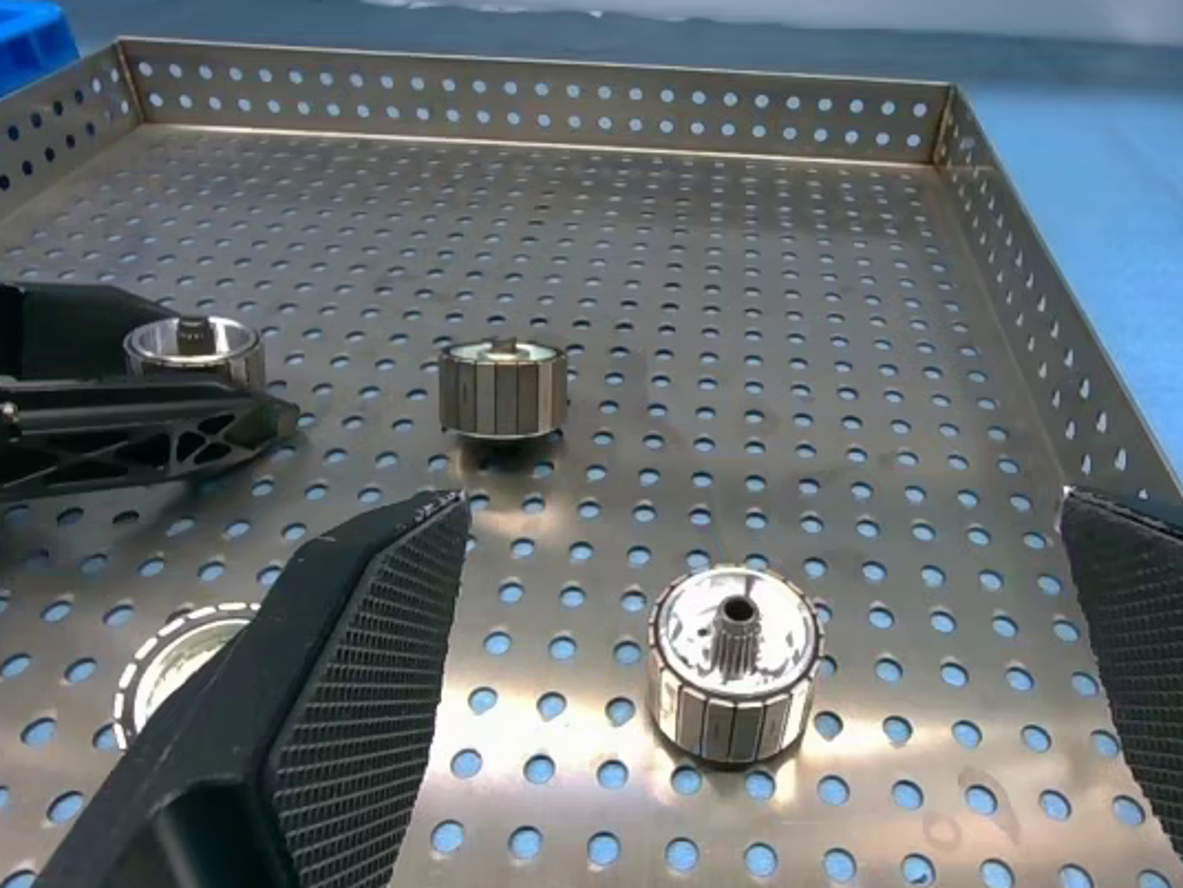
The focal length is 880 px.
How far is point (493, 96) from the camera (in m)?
0.429
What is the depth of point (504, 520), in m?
0.237
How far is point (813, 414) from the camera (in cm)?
27.8
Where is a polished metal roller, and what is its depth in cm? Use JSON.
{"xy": [736, 637], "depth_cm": 17.2}
